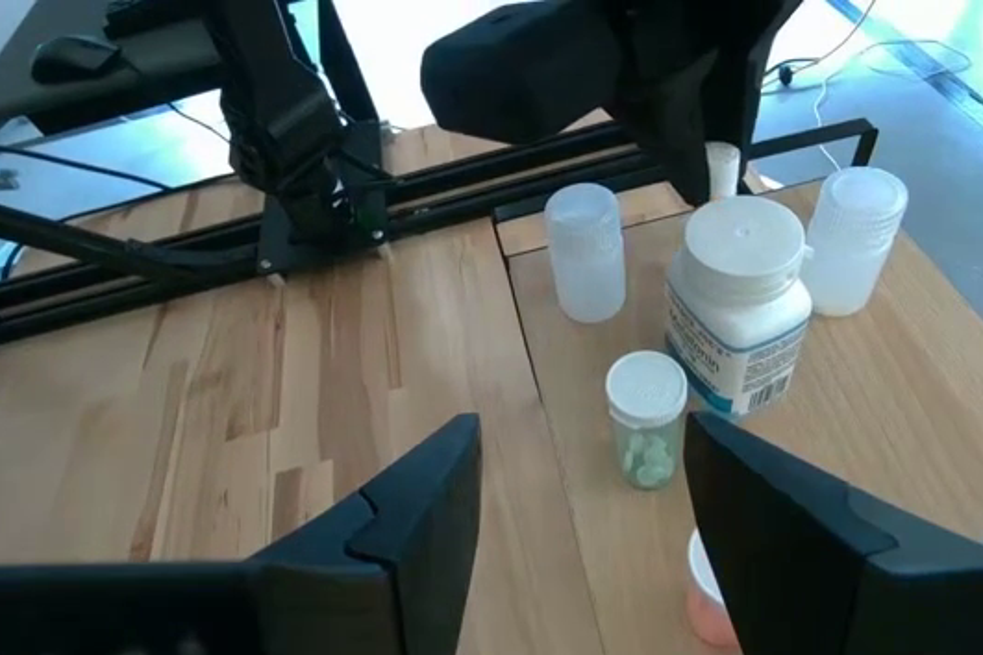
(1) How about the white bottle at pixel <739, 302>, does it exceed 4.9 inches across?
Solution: No
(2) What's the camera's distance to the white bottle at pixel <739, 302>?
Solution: 0.201 metres
